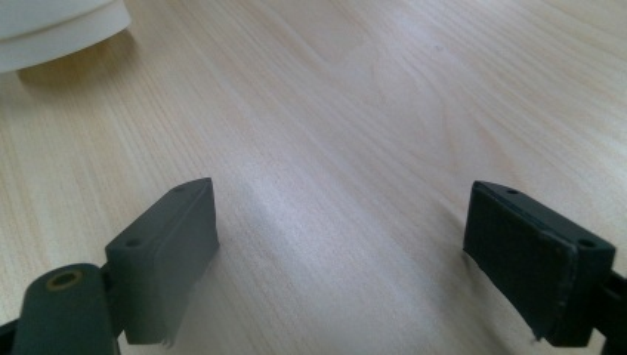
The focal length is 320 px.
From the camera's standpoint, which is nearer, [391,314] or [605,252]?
[605,252]

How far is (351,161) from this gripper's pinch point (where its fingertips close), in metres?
0.01

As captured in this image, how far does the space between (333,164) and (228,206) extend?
4.0 centimetres

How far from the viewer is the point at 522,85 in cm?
14.0

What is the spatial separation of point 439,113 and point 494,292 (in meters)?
0.07

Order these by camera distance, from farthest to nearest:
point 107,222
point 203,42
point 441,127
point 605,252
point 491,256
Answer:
point 203,42 > point 441,127 > point 107,222 > point 491,256 > point 605,252

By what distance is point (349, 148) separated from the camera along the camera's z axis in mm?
123

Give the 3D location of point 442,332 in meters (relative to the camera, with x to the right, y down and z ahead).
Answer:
(0.038, 0.045, 0.092)

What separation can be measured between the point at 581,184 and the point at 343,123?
90 millimetres

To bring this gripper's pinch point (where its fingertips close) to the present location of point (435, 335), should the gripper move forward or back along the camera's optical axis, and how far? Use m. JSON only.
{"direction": "back", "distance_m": 0.020}

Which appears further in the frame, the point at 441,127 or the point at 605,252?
the point at 441,127

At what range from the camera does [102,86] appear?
0.14 meters

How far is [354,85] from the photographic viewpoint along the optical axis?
0.14 metres

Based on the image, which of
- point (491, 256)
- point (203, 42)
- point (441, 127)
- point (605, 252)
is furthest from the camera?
point (203, 42)

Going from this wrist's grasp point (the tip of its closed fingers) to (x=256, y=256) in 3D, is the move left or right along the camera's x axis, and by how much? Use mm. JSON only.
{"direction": "left", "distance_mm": 27}

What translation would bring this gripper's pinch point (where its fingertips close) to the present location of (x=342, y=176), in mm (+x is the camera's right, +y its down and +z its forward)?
(2, -7, 4)

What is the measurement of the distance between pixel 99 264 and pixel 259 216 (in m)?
0.05

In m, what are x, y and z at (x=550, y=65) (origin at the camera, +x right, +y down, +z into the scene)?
(0.109, -0.051, 0.146)

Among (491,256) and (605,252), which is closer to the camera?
(605,252)

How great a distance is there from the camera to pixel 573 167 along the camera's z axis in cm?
12.0

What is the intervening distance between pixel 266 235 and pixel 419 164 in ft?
0.20

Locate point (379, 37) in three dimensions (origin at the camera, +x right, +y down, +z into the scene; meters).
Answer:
(0.032, -0.067, 0.154)

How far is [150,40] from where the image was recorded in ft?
0.49

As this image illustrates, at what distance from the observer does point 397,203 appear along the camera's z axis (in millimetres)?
112

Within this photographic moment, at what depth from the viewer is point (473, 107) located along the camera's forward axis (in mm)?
133

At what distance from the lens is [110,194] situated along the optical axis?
11.2 cm

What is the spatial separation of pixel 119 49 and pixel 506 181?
174 millimetres
